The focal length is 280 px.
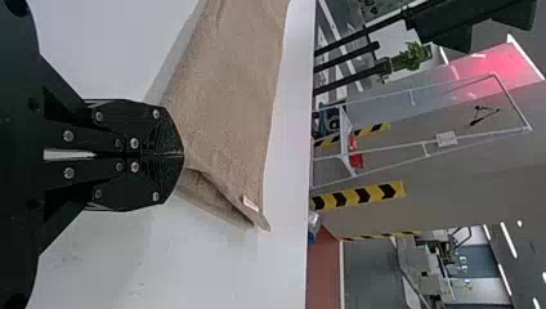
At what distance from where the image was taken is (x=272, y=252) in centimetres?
36.3

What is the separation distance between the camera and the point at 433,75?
8.265 ft

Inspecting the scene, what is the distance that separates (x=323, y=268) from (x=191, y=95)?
246.9cm

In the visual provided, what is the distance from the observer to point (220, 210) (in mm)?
297

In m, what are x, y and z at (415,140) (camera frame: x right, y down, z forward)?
(1.099, -0.098, 2.216)

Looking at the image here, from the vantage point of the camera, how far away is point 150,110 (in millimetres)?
163

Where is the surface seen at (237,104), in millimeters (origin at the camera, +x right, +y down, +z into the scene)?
(-52, -64, 371)

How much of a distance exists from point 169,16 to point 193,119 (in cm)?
11.7

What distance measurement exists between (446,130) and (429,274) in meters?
5.996

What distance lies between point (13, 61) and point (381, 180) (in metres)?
2.270

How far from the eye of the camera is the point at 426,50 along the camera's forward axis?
30.674 ft

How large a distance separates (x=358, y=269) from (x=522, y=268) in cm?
748.1

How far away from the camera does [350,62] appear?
21.497 feet

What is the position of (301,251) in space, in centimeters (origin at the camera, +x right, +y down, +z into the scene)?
(3.8, 15.2, 43.2)

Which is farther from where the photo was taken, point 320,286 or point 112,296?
point 320,286

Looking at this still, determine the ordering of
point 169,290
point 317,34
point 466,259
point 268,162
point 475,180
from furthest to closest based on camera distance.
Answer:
point 466,259 → point 317,34 → point 475,180 → point 268,162 → point 169,290

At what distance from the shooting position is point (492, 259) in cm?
992.1

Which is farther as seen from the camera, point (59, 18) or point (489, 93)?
point (489, 93)

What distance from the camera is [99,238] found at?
18.7cm

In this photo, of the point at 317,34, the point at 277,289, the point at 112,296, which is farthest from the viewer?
the point at 317,34

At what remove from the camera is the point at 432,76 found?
99.09 inches

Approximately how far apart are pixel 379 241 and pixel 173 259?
4934 millimetres

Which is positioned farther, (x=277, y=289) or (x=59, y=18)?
(x=277, y=289)
